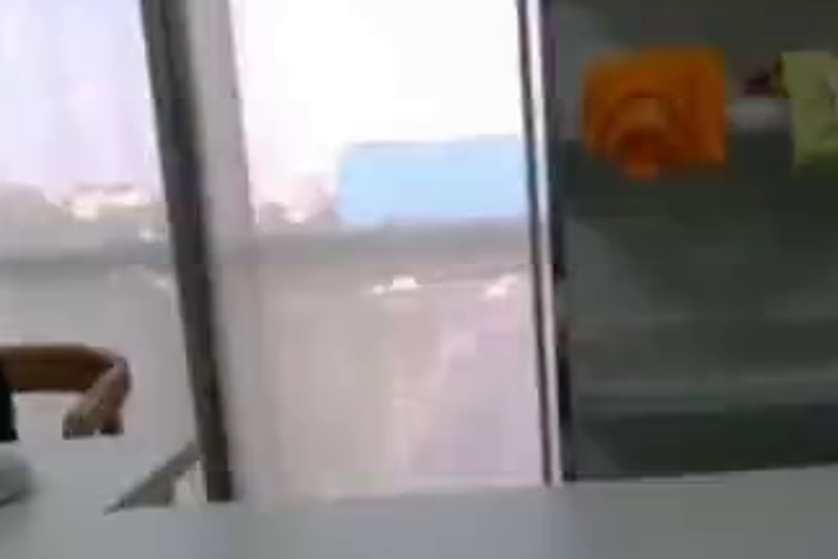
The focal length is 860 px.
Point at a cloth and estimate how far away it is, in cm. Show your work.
Position in the image: (658, 91)
Endpoints: (583, 113), (725, 113)
Size in pixels = 725 - 583 = 142 px
True size ≈ 17.9 cm
Distance from the camera = focal length × true size / size in pixels = 860 × 17.9 / 142 = 108.4 cm
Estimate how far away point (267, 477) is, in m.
1.805
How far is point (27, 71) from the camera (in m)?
1.661
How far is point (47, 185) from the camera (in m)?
1.705
